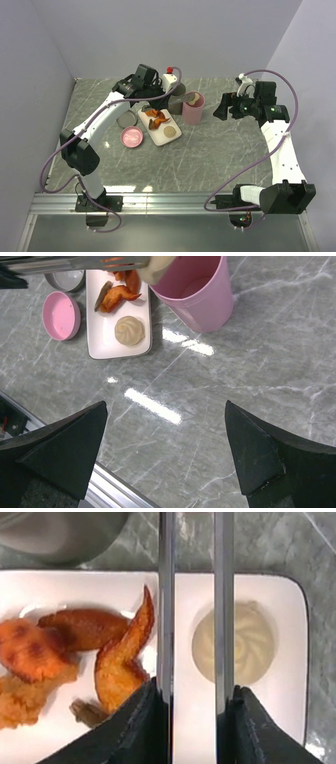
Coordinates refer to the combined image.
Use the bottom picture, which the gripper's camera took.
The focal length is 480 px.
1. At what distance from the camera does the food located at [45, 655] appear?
Around 336 millimeters
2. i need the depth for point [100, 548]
Around 373 millimeters
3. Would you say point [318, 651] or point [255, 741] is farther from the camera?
Point [318, 651]
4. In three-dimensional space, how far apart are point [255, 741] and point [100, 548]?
Around 298 millimeters
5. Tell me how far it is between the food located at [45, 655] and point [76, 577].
Around 63 millimeters
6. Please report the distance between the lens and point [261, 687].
Around 360 millimeters
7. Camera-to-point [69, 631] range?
Around 362 millimeters
